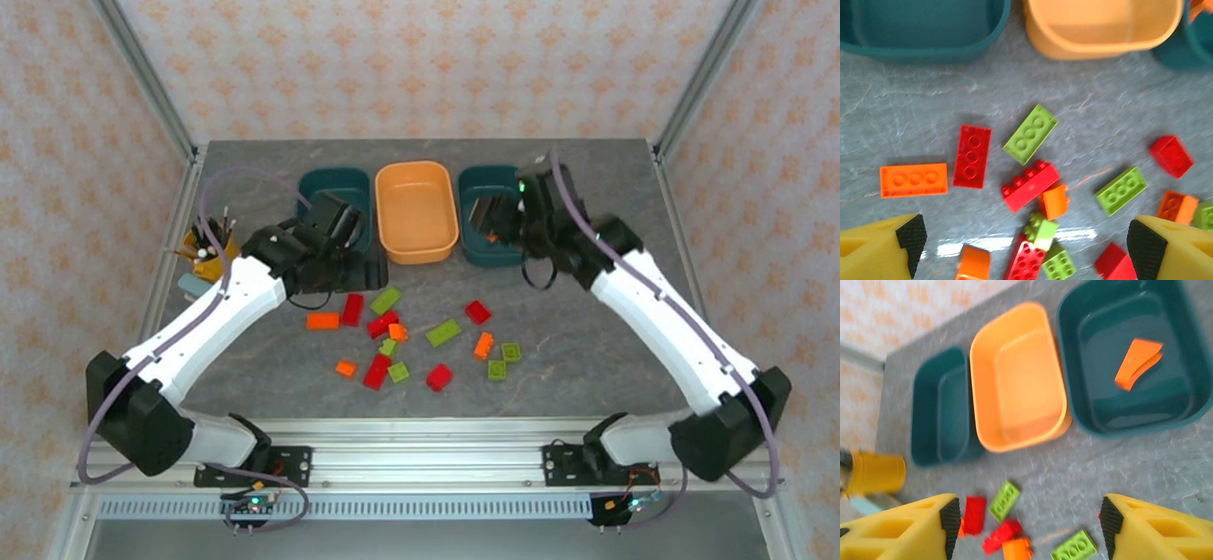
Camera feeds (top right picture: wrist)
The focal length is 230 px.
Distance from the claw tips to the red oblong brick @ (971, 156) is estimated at 15.5 cm.
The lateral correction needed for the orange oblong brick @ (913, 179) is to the left.
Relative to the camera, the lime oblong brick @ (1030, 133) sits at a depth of 26.2 cm.
